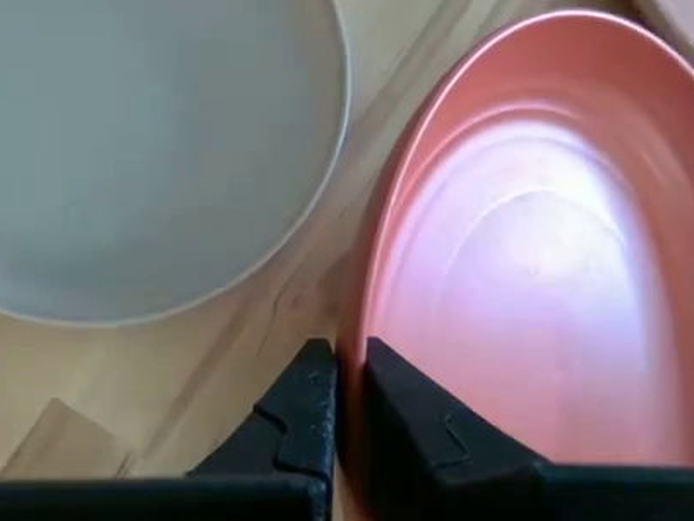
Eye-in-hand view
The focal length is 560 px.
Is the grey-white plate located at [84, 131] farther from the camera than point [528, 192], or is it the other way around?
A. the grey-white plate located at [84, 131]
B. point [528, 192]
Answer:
A. the grey-white plate located at [84, 131]
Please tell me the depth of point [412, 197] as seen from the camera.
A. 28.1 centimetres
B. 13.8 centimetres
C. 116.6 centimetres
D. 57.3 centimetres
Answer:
B. 13.8 centimetres
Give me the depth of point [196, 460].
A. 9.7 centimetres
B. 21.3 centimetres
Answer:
B. 21.3 centimetres
